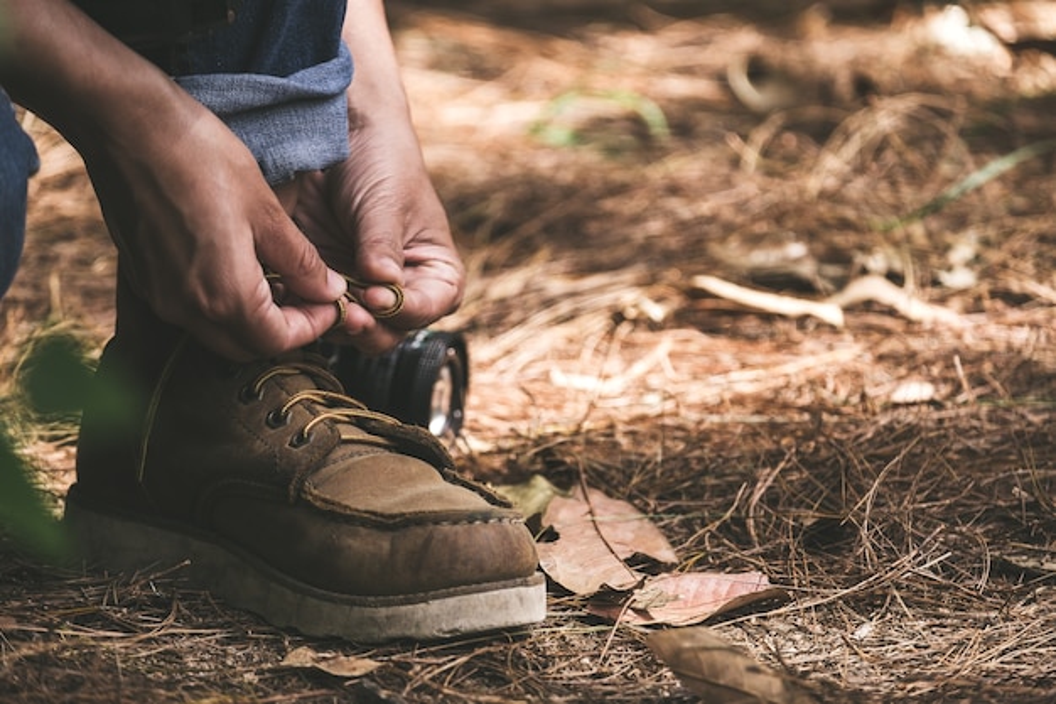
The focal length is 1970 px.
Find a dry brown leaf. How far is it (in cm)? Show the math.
Pixel: (690, 598)
Opposite edges: (591, 611), (783, 590)
Span in pixels = sqrt((783 - 591)**2 + (611 - 590)**2) = 193 px
True span ~ 11.0 cm
Distance from the camera = focal length * true span / span in pixels = 1970 * 11.0 / 193 = 112.3 cm
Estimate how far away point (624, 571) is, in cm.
115.8
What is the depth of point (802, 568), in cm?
117.4
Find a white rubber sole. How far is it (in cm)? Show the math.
Pixel: (302, 596)
Opposite edges: (76, 542), (538, 620)
Span in pixels = sqrt((538 - 76)**2 + (620 - 542)**2) = 469 px
True span ~ 25.8 cm
Distance from the camera = focal length * true span / span in pixels = 1970 * 25.8 / 469 = 108.4 cm
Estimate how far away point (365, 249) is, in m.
1.168
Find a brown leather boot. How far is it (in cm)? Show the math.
Pixel: (289, 497)
Opposite edges: (86, 409), (542, 605)
Span in pixels = sqrt((542 - 86)**2 + (605 - 409)**2) = 496 px
True span ~ 28.1 cm
Distance from the camera = focal length * true span / span in pixels = 1970 * 28.1 / 496 = 111.6 cm
